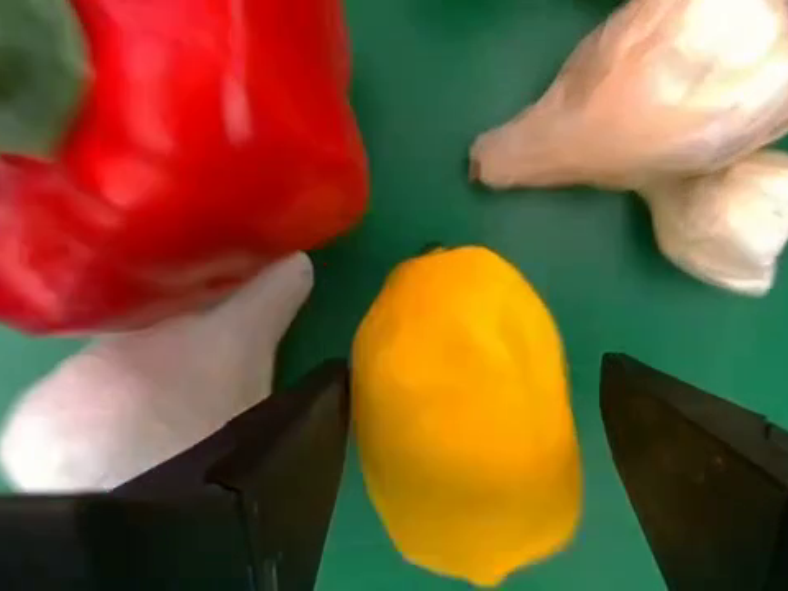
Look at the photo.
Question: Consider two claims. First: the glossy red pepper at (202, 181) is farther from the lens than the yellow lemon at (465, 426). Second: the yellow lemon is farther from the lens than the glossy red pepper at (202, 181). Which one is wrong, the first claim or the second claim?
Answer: the first claim

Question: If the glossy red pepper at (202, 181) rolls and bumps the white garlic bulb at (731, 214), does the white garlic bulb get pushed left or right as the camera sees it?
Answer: right

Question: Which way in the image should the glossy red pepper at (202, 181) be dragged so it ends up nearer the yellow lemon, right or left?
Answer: right

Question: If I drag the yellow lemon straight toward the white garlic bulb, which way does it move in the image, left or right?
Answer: right

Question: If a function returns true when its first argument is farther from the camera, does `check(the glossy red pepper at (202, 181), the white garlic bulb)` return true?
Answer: no

